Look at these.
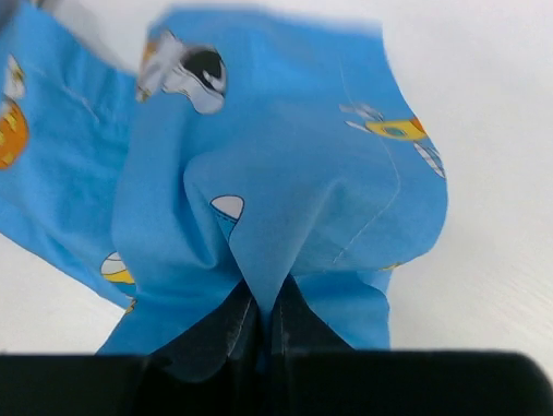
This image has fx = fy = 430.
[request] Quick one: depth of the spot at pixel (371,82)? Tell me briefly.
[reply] I'd estimate 9.9 inches.
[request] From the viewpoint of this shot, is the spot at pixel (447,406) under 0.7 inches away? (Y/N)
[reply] N
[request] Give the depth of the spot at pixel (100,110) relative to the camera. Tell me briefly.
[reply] Around 9.9 inches.
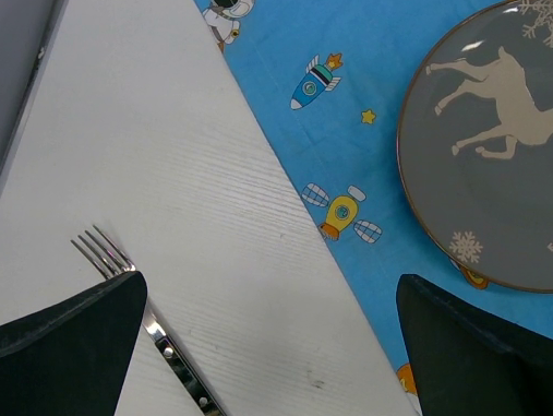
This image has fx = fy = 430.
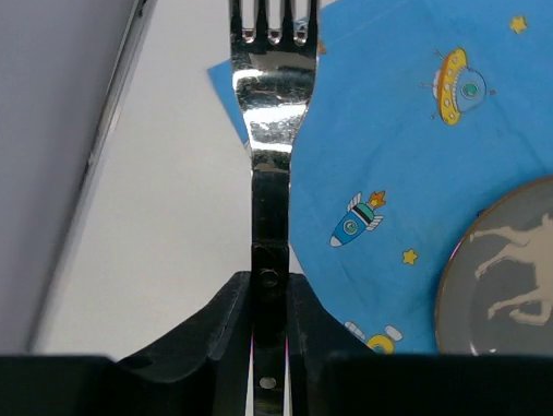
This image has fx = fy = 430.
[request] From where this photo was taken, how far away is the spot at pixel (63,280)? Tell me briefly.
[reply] It's 14.3 inches away.
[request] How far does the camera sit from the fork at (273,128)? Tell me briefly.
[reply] The camera is 4.8 inches from the fork at (273,128).
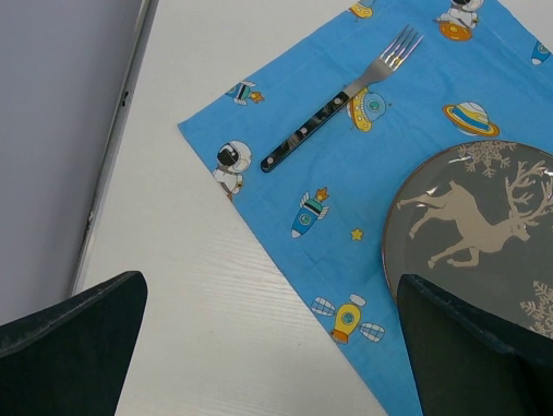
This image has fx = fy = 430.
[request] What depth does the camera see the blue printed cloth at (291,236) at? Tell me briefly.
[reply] Roughly 16.3 inches.
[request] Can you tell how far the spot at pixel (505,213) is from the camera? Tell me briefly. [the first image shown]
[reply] 10.8 inches.
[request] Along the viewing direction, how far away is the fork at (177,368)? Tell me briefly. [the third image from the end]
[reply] That's 12.5 inches.
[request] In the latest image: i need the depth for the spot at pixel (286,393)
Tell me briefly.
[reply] 14.8 inches.
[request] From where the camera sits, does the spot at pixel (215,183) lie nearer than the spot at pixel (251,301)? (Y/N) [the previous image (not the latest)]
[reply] N
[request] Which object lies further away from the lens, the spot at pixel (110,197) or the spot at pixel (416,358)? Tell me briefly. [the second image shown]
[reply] My answer is the spot at pixel (110,197).
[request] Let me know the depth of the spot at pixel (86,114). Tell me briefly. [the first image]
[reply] Its depth is about 9.8 inches.
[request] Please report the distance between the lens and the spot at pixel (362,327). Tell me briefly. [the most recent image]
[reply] Looks like 15.1 inches.
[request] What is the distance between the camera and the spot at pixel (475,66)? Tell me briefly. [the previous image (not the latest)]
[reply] Maybe 12.8 inches.
